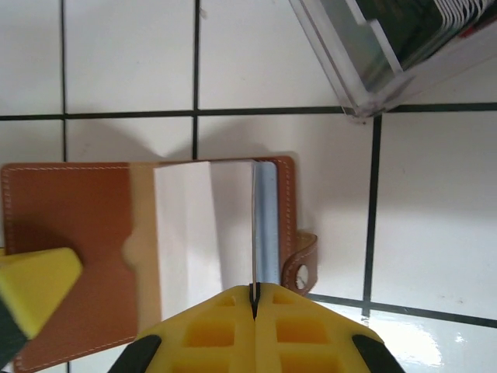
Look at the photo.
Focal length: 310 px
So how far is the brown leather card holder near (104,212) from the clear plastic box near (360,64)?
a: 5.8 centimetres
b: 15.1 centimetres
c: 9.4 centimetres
b
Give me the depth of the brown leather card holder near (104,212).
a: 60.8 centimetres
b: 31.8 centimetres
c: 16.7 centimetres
c
